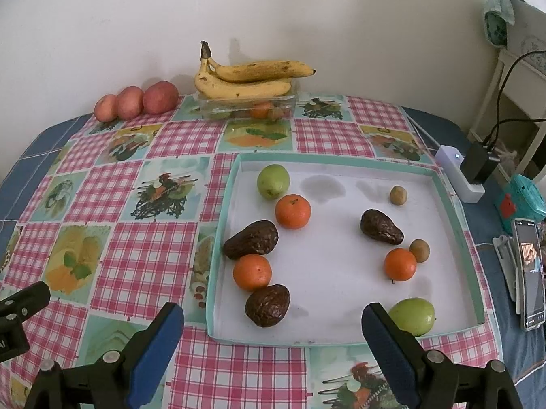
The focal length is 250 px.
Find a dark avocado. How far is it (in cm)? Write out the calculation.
Position in the image: (252, 240)
Edges: (223, 244), (278, 234)
Apparent span = √((278 - 223)² + (244 - 234)²) = 56 px
Real span ≈ 5.5 cm
Depth = focal length × real span / apparent span = 250 × 5.5 / 56 = 24.6 cm
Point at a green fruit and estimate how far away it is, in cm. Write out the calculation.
Position in the image: (273, 181)
Edges: (256, 182), (290, 182)
Apparent span = 290 - 256 = 34 px
Real span ≈ 3.8 cm
Depth = focal length × real span / apparent span = 250 × 3.8 / 34 = 27.9 cm
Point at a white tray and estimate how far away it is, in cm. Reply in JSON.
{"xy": [346, 270], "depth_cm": 25.0}
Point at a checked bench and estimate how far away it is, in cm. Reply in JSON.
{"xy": [240, 385], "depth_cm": 19.0}
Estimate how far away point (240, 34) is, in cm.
38.1
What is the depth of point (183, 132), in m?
0.39
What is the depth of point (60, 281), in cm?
23.8
